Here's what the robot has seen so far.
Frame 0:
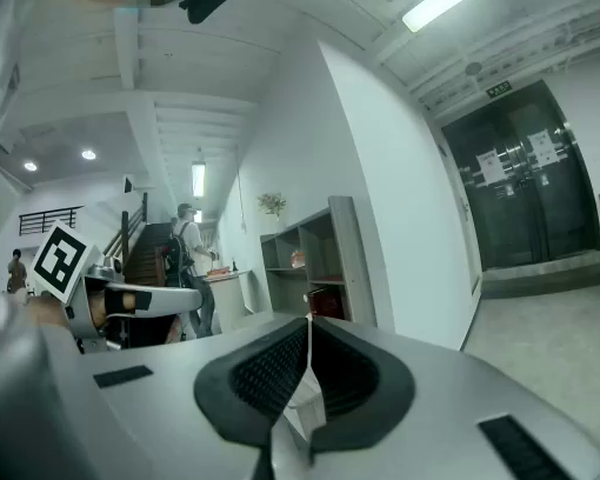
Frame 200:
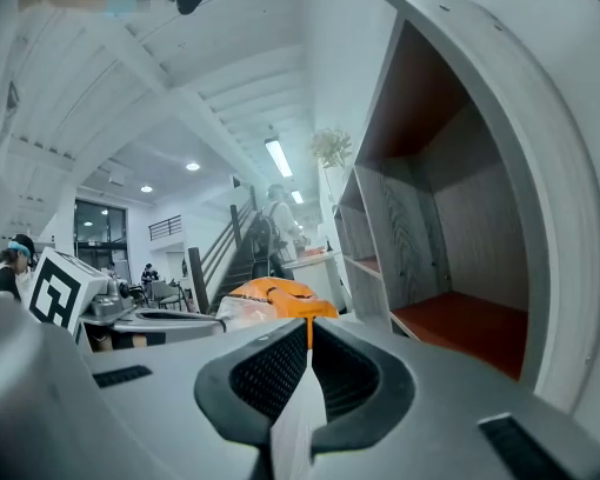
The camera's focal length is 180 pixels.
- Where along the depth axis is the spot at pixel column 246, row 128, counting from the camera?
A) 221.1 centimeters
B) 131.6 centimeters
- A
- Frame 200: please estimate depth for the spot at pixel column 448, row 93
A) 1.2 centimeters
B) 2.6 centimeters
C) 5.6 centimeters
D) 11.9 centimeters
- D
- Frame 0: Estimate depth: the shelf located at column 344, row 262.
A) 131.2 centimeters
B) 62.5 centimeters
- B
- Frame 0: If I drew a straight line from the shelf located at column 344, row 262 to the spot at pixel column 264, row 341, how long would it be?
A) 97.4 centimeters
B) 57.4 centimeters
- B
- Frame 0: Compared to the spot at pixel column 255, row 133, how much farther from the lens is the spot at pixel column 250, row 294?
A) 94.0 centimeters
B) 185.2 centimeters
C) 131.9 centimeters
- A
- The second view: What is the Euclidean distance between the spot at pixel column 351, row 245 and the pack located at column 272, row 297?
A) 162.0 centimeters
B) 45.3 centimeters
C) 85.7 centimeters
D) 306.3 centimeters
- B
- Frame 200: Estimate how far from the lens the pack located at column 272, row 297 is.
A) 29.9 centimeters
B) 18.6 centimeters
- B
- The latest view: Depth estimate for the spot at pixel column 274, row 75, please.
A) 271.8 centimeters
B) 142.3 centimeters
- B
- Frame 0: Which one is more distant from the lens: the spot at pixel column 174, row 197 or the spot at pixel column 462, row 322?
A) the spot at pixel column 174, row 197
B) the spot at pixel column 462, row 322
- A
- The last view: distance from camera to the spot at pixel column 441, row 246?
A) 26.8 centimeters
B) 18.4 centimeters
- A
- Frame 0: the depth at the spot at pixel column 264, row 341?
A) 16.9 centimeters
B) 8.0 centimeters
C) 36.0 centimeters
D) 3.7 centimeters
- B
